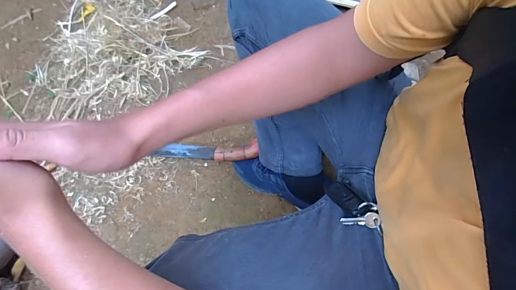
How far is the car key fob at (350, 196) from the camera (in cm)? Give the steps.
Edge pixels: (330, 180), (362, 215)
Real size ~ 6.8 cm
Apparent size = sqrt((362 - 330)**2 + (215 - 180)**2) = 47 px
Focal length ~ 310 px
Distance from the camera = focal length * real size / apparent size = 310 * 6.8 / 47 = 44.9 cm
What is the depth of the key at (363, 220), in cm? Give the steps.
Edge pixels: (339, 220), (380, 220)
Real size ~ 5.4 cm
Apparent size = 380 - 339 = 41 px
Distance from the camera = focal length * real size / apparent size = 310 * 5.4 / 41 = 40.8 cm
